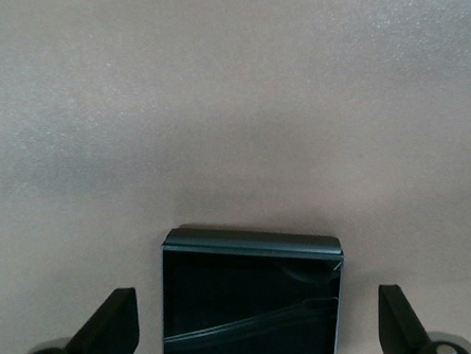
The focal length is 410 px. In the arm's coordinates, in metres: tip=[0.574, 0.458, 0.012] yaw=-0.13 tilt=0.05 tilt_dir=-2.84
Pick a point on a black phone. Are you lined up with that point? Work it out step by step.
Black phone: pixel (251, 314)
Going straight down, the gripper lands at: (258, 294)
Offset right in the image ≈ -0.003 m
Offset up in the image ≈ -0.006 m
Image right, in the arm's axes = (cos(yaw), sin(yaw)) = (cos(-0.13), sin(-0.13)) = (0.992, -0.130)
Image up, in the arm's axes = (-sin(yaw), cos(yaw)) = (0.130, 0.992)
Move = offset right * image right + offset up * image up = -0.003 * (0.992, -0.130) + (-0.006) * (0.130, 0.992) = (-0.004, -0.006) m
Target = tip + move = (0.574, 0.458) + (-0.004, -0.006) = (0.570, 0.452) m
Distance to move = sqrt((-0.004)^2 + (-0.006)^2) = 0.007 m
Lined up (within 0.02 m)? 0.007 < 0.02, so yes
